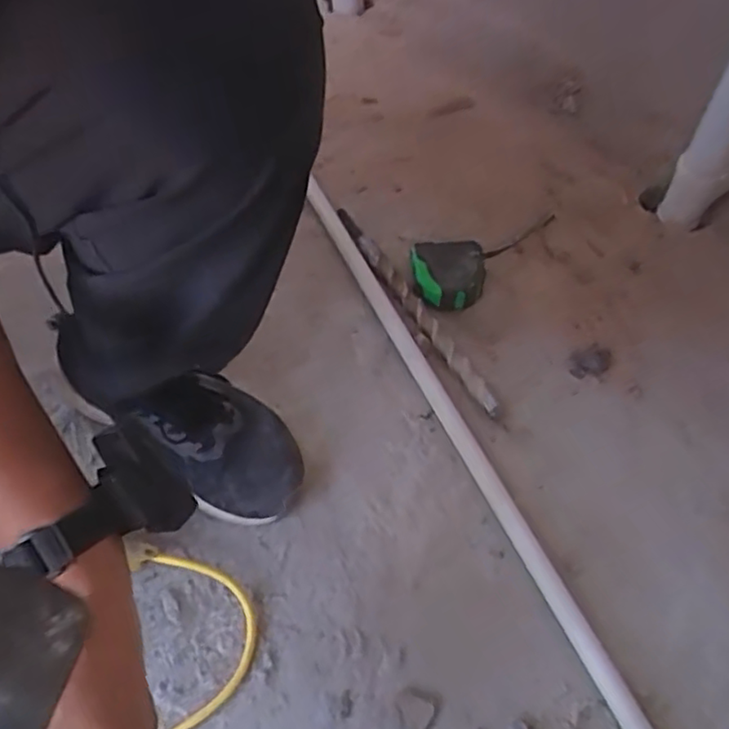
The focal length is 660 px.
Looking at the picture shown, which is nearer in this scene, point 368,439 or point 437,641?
point 437,641

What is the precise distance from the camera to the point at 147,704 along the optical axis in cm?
37.0

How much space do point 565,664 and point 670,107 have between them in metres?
0.65

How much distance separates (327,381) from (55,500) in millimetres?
373

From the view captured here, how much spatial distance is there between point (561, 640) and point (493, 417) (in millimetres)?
220

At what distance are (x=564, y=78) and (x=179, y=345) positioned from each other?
29.43 inches

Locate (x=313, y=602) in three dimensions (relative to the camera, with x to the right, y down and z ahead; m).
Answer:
(-0.045, 0.211, 0.583)

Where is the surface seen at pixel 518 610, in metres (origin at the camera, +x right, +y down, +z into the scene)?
(0.136, 0.216, 0.576)

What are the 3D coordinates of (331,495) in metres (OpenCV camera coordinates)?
(-0.033, 0.128, 0.641)

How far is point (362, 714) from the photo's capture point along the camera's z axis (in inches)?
21.08

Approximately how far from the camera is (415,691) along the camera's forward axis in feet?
1.79

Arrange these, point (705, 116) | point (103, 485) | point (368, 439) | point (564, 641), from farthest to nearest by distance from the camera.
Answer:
point (705, 116)
point (368, 439)
point (564, 641)
point (103, 485)

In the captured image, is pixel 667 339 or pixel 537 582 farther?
pixel 667 339

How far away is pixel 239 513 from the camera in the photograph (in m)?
0.62

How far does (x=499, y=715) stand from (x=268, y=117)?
1.616 feet

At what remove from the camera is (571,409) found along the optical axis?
2.207 feet

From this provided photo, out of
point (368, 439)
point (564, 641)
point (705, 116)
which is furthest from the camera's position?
point (705, 116)

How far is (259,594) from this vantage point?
58.4 cm

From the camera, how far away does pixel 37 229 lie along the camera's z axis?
32.2cm

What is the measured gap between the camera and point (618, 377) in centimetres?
72.6

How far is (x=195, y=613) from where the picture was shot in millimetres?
578

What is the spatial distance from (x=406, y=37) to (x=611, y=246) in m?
0.53
